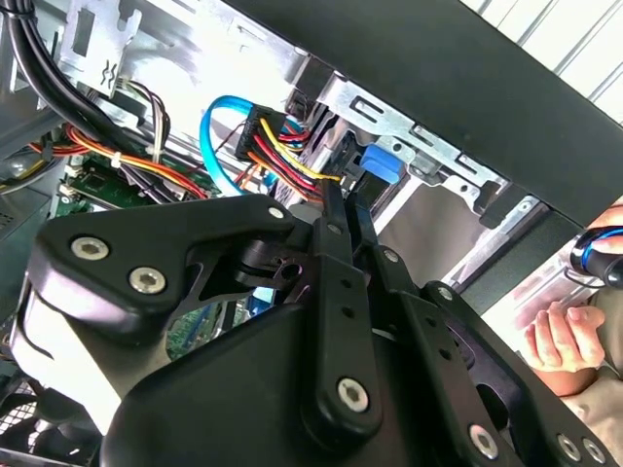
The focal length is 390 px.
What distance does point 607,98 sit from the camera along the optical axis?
30.0cm

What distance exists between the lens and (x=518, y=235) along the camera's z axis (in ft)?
0.534

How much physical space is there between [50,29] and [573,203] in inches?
12.93

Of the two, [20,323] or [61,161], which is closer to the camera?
[20,323]

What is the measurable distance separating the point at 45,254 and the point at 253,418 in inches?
1.79

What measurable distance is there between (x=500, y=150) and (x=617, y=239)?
10.60 inches

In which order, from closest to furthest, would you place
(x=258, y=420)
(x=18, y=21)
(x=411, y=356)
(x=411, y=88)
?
(x=258, y=420), (x=411, y=356), (x=411, y=88), (x=18, y=21)

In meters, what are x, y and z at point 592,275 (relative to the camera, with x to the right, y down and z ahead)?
(0.272, 0.043, 0.368)

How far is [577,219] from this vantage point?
0.154m

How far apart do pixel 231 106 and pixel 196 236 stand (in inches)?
4.66

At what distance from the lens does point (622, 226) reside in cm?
32.8

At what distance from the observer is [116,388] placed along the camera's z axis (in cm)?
6.2

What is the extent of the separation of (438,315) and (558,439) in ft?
0.113

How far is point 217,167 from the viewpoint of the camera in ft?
0.533

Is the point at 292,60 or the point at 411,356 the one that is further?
the point at 292,60

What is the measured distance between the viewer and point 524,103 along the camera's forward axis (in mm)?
129

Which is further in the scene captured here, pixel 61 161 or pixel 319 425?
pixel 61 161

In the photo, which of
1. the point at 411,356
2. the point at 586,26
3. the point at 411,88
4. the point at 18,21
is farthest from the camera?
the point at 586,26

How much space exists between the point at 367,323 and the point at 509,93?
0.316ft

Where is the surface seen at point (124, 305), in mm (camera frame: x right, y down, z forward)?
(-32, 13, 65)

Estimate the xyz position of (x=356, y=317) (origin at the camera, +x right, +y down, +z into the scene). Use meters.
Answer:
(0.010, 0.019, 0.084)

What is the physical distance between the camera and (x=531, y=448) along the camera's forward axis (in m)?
0.080

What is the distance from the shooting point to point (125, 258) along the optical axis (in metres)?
0.073
